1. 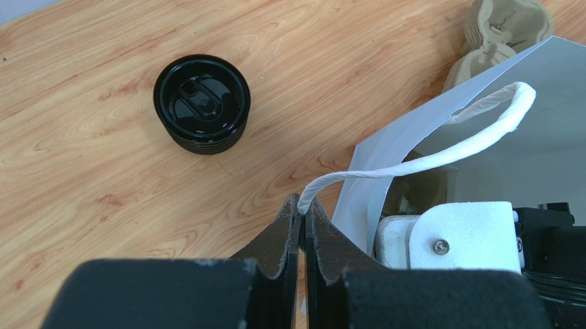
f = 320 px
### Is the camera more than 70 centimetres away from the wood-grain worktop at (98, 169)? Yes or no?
No

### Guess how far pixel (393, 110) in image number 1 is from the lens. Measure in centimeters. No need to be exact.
42 centimetres

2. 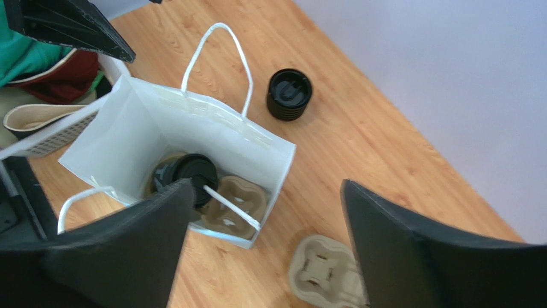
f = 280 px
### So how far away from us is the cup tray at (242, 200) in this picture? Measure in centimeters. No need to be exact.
53 centimetres

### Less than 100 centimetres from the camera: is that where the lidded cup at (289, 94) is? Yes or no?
Yes

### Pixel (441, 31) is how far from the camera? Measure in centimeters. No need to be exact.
47 centimetres

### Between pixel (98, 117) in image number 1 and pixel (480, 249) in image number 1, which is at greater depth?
Pixel (98, 117) in image number 1

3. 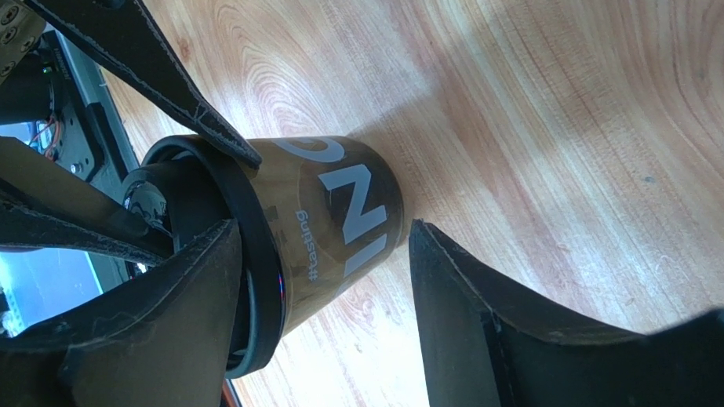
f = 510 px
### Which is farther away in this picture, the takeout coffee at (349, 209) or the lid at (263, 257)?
The takeout coffee

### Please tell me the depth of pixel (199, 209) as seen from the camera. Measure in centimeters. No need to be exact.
15 centimetres

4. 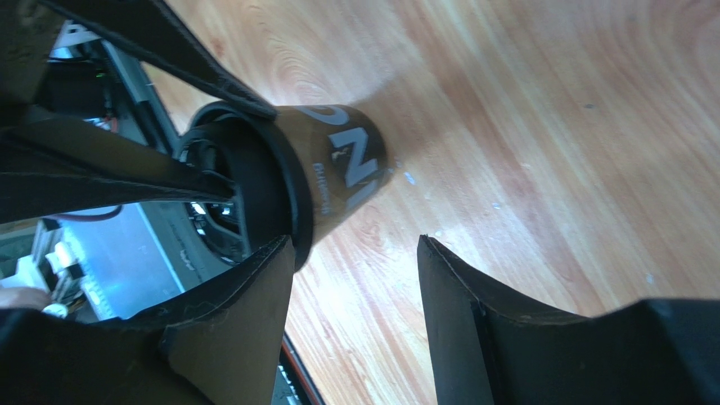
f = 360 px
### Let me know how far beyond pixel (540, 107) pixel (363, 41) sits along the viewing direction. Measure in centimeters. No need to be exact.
5 centimetres

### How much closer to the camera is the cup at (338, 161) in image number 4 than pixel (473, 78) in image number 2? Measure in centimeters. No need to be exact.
29 centimetres

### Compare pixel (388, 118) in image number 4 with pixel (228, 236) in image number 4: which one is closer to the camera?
Pixel (228, 236) in image number 4

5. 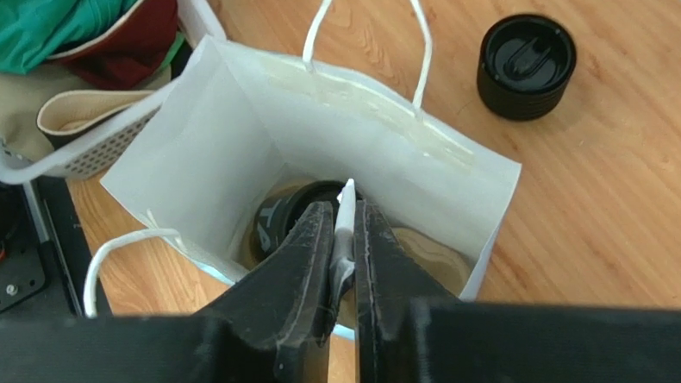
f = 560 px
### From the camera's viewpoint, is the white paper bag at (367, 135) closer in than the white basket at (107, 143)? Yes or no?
Yes

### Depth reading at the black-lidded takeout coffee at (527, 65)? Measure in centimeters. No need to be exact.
54 centimetres

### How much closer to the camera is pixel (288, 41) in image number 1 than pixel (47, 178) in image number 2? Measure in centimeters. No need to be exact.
10 centimetres

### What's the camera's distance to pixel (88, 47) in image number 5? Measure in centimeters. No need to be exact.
53 centimetres

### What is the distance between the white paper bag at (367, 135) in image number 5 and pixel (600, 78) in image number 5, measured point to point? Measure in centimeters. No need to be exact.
34 centimetres

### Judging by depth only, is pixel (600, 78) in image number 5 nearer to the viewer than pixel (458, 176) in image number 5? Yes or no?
No

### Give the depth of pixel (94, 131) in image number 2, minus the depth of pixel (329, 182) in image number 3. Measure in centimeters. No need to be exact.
11 centimetres

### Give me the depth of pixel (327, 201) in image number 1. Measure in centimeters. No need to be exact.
38 centimetres

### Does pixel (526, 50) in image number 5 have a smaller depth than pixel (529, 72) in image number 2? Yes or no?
No

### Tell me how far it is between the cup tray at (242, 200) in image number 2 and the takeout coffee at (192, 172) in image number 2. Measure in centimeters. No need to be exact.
13 centimetres

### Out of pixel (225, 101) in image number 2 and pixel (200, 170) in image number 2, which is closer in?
Pixel (200, 170) in image number 2

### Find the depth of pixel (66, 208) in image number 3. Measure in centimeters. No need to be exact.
13 centimetres

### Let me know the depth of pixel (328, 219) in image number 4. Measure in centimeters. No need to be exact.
17 centimetres

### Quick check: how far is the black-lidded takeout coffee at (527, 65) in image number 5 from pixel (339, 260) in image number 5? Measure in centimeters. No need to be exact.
48 centimetres

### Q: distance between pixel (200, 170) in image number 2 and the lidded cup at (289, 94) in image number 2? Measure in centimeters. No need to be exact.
24 centimetres

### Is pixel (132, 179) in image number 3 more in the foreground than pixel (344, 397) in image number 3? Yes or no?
Yes

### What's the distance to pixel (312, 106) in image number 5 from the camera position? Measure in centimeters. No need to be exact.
38 centimetres

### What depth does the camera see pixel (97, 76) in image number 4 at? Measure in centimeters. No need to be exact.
40 centimetres

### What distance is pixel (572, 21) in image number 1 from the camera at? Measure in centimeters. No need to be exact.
49 centimetres

